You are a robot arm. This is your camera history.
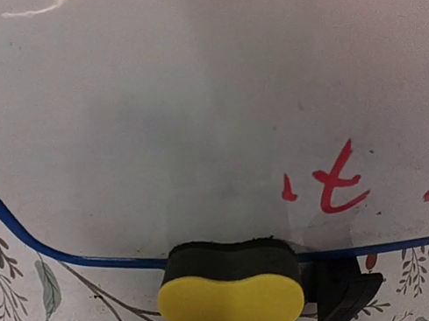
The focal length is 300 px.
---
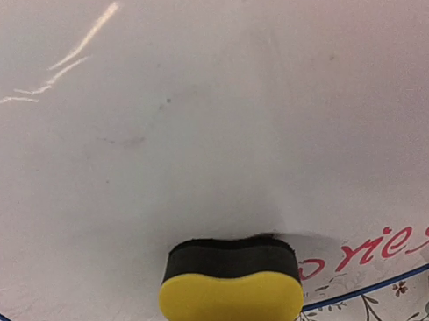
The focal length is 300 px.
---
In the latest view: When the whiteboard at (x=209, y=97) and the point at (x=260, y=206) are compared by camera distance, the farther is the point at (x=260, y=206).
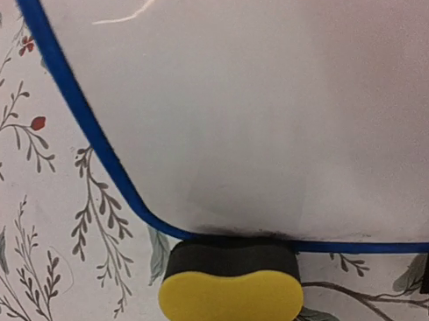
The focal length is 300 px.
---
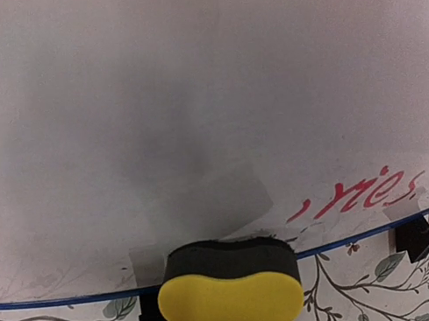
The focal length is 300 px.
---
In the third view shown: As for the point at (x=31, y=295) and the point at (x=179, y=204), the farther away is the point at (x=31, y=295).
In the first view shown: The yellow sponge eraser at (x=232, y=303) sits 7.0 centimetres from the camera.
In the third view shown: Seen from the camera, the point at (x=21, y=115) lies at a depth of 14.1 centimetres.
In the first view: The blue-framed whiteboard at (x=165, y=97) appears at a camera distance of 4.9 centimetres.
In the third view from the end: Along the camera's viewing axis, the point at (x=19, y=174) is 6.3 centimetres out.
